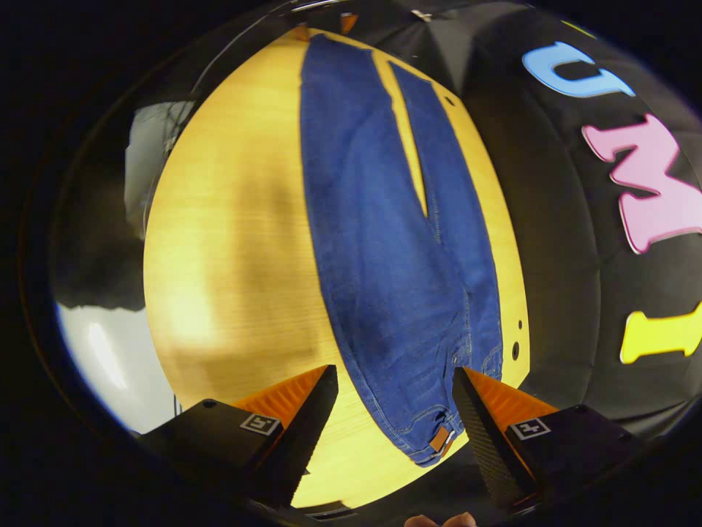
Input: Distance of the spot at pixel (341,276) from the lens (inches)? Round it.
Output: The camera is 9 in from the spot at pixel (341,276).
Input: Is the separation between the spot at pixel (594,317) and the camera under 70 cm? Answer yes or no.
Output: yes
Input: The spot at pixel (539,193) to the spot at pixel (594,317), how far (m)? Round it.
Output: That's roughly 0.42 m.
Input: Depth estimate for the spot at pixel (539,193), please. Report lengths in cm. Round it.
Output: It's roughly 47 cm from the lens.
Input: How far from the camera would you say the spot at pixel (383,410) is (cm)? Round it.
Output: Its depth is about 20 cm.
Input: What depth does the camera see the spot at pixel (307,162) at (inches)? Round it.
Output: Roughly 9 in from the viewpoint.
